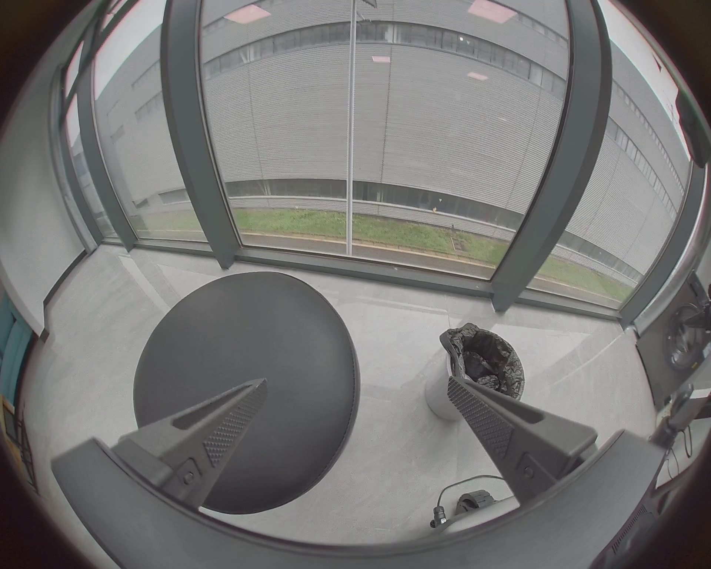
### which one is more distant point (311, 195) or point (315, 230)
point (315, 230)

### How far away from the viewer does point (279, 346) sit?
~216 mm

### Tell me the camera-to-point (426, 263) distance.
~900 mm

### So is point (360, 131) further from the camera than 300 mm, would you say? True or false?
true

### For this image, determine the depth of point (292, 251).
~983 mm

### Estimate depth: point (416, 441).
~459 mm

